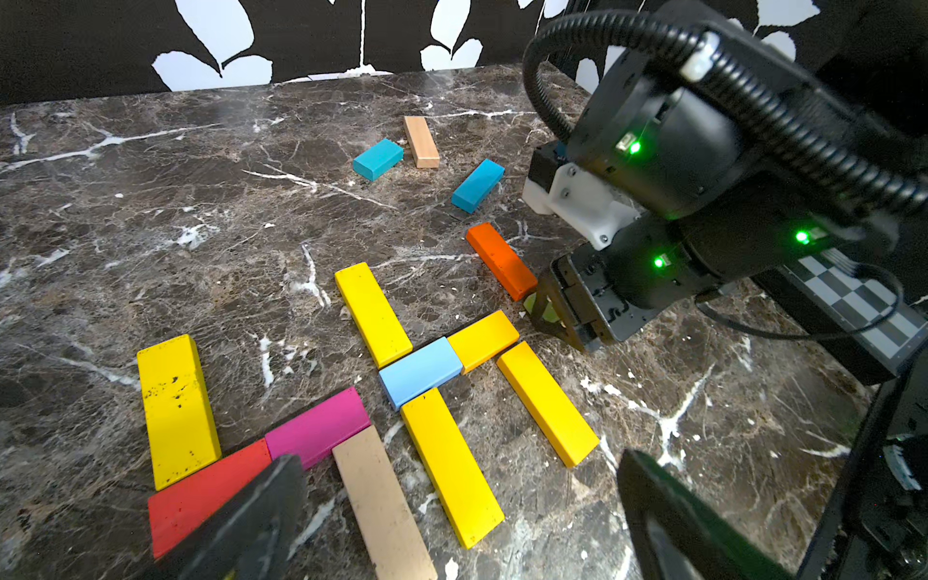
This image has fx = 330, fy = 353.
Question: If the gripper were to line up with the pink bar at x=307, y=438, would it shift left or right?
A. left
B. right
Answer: A

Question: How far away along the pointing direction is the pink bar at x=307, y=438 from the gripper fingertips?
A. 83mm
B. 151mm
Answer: A

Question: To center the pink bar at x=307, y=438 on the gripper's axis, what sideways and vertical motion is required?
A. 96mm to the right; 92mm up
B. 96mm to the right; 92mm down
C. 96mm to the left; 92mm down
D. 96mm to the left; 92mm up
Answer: C

